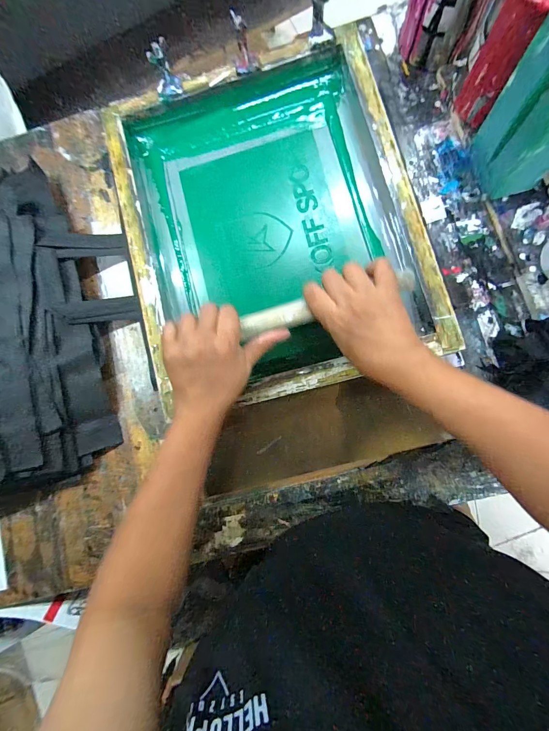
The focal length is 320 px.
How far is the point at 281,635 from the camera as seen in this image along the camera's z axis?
1.262 ft

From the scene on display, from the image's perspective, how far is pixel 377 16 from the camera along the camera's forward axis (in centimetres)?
51.4

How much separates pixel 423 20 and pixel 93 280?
0.603 m

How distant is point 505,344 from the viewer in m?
0.437

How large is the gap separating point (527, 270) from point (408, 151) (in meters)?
0.243

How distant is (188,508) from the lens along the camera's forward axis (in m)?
0.342

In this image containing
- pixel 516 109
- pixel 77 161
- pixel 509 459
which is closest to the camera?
pixel 509 459

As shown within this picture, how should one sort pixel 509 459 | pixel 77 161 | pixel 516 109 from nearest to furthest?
pixel 509 459, pixel 516 109, pixel 77 161

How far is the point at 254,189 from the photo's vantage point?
0.504 meters

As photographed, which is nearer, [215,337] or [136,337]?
[215,337]

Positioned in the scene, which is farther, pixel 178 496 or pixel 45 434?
pixel 45 434

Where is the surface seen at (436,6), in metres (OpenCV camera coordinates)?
(0.212, -0.470, 0.421)

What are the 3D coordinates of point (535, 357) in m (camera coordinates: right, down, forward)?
(0.344, -0.011, 0.426)

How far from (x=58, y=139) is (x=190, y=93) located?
25.0 cm

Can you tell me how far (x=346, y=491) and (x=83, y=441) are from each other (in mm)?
378

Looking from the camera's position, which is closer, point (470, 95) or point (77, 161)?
point (470, 95)

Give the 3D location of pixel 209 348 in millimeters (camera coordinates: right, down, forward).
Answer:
(-68, -17, 336)

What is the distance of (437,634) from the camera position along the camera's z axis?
1.099 ft

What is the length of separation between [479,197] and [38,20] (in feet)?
3.668

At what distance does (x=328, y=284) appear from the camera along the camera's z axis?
34.1 centimetres

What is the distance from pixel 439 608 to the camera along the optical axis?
0.346m

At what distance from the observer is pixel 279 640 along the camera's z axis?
0.381m
